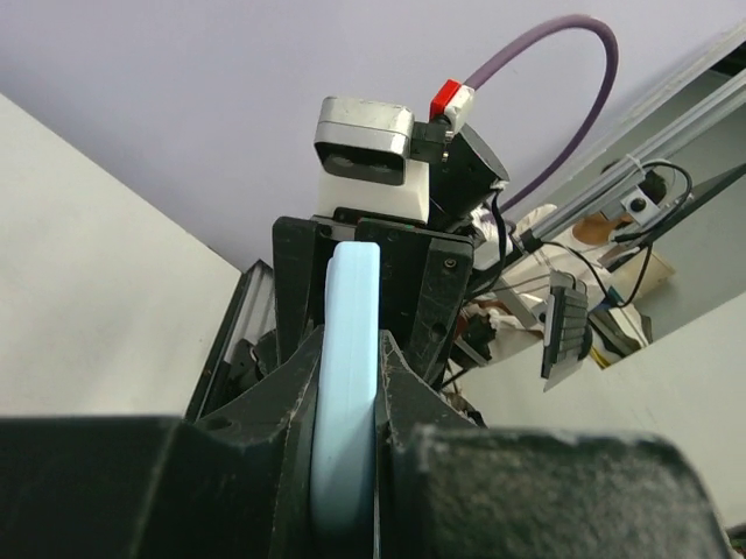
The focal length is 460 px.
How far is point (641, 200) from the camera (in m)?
0.72
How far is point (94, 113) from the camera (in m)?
0.70
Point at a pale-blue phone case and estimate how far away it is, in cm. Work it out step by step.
Pixel: (347, 351)
Endpoints: (319, 387), (376, 389)
Apparent size = sqrt((376 - 319)**2 + (389 - 387)**2) = 57 px
Real size ~ 1.1 cm
Depth = focal length * real size / apparent size = 460 * 1.1 / 57 = 8.9 cm
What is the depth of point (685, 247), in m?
2.64
